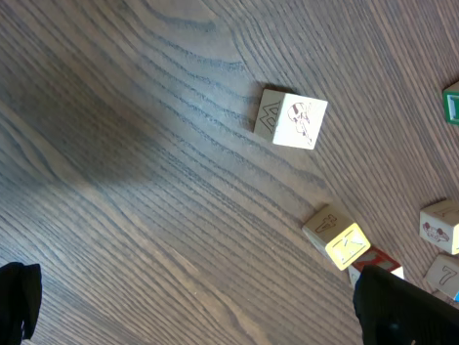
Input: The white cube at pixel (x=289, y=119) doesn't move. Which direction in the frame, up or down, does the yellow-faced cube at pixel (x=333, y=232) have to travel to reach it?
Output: Up
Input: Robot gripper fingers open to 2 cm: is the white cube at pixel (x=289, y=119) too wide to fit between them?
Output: Yes
